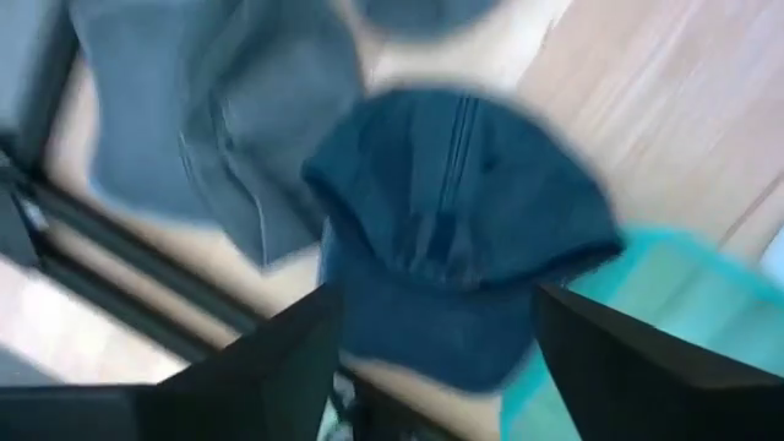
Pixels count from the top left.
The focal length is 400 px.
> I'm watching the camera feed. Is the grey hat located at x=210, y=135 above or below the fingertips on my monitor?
Above
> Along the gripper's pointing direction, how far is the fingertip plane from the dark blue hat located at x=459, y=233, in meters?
About 0.180 meters
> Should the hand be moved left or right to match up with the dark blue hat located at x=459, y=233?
Right
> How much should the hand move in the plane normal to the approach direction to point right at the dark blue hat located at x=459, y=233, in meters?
0.038 meters to the right / 0.052 meters down
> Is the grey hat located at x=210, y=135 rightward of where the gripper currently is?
No
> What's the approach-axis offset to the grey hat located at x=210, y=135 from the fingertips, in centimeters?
About 19.8 centimeters
